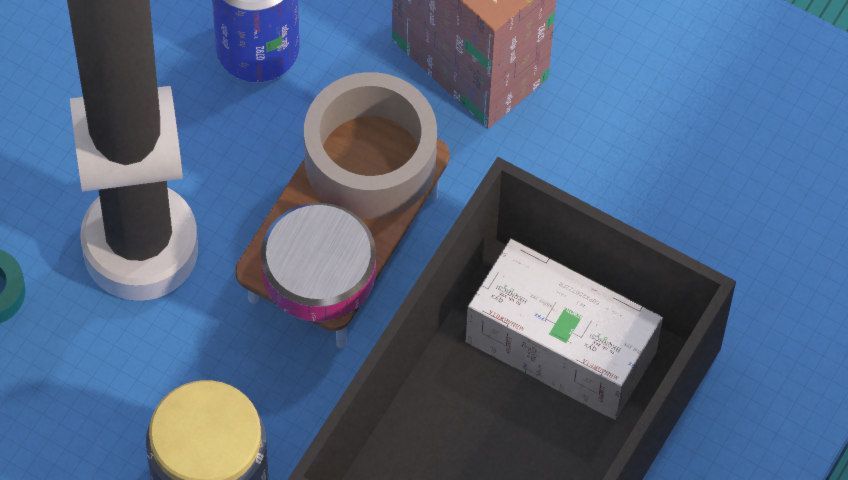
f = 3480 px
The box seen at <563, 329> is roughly 0.09 meters across.
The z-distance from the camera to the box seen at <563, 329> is 2.57 meters.
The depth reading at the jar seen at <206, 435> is 2.48 meters.
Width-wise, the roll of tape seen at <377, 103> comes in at 0.10 meters.
